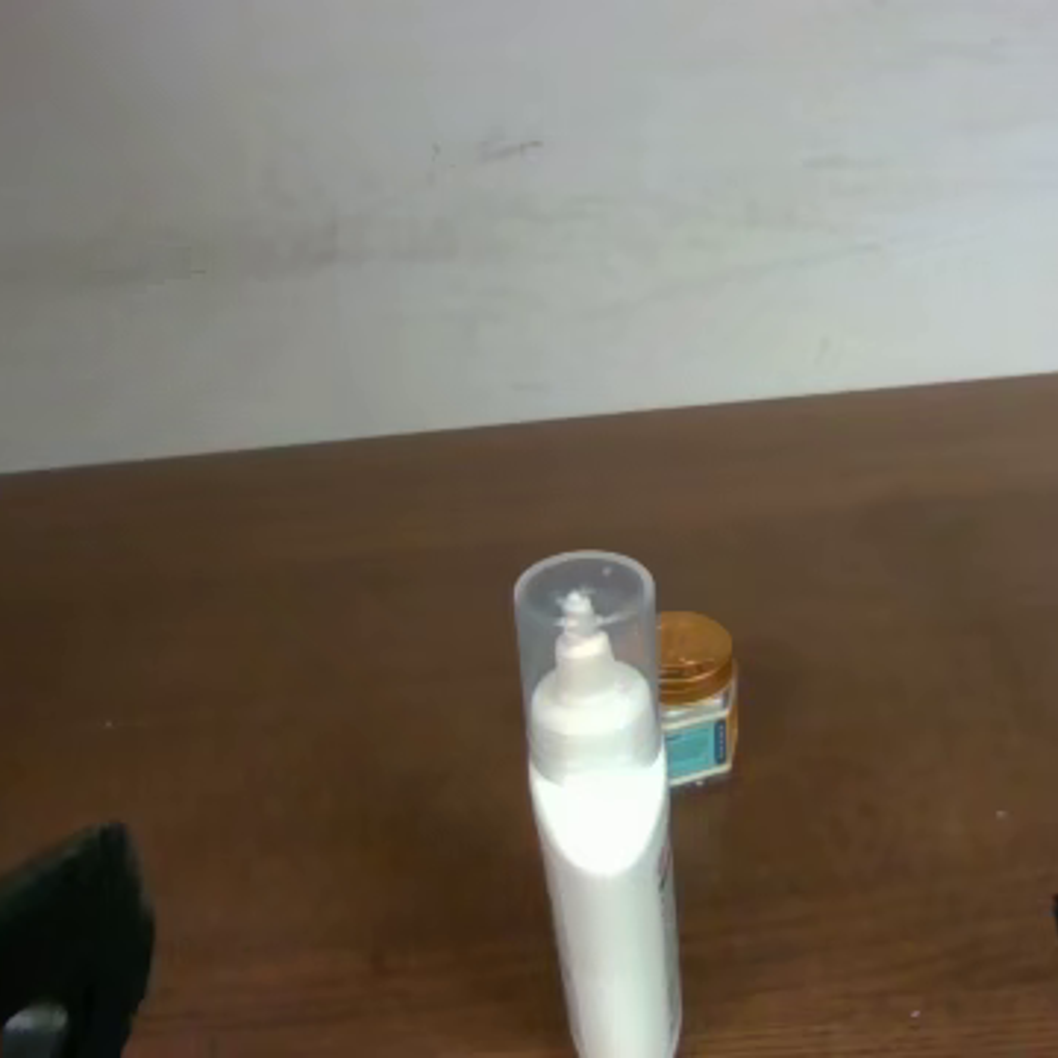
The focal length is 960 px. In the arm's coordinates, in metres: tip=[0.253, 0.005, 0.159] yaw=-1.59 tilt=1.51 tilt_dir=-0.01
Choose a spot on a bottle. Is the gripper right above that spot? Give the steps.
Bottle: at (586, 592)
Going straight down, the gripper lands: below the image
Offset right in the image ≈ -0.008 m
Offset up in the image ≈ 0.095 m
Image right, in the arm's axes = (cos(yaw), sin(yaw)) = (cos(-1.59), sin(-1.59)) = (-0.019, -1.000)
Image up, in the arm's axes = (-sin(yaw), cos(yaw)) = (1.000, -0.019)
Move = offset right × image right + offset up × image up = -0.008 × (-0.019, -1.000) + 0.095 × (1.000, -0.019) = (0.095, 0.006) m
Goal = tip + move = (0.253, 0.005) + (0.095, 0.006) = (0.348, 0.011) m
Distance to move = √(0.095² + 0.006²) = 0.095 m
Lined up (within 0.02 m)? 0.095 ≥ 0.02, so no
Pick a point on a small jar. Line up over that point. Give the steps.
Small jar: at (695, 642)
Going straight down, the gripper lands: below the image
Offset right in the image ≈ 0.016 m
Offset up in the image ≈ 0.192 m
Image right, in the arm's axes = (cos(yaw), sin(yaw)) = (cos(-1.59), sin(-1.59)) = (-0.019, -1.000)
Image up, in the arm's axes = (-sin(yaw), cos(yaw)) = (1.000, -0.019)
Move = offset right × image right + offset up × image up = 0.016 × (-0.019, -1.000) + 0.192 × (1.000, -0.019) = (0.192, -0.020) m
Goal = tip + move = (0.253, 0.005) + (0.192, -0.020) = (0.445, -0.015) m
Distance to move = √(0.192² + (-0.020)²) = 0.193 m
Already lined up (within 0.02 m)? 0.193 ≥ 0.02, so no
